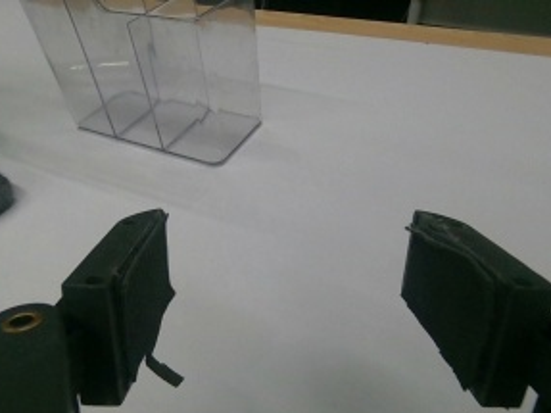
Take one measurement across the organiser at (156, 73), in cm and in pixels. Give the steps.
Real size ≈ 13.2 cm
Edges: (58, 82), (258, 82)
Size in the image = 258 - 58 = 200 px
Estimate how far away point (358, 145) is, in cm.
26.3
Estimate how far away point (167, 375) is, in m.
0.17
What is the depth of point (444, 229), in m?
0.09
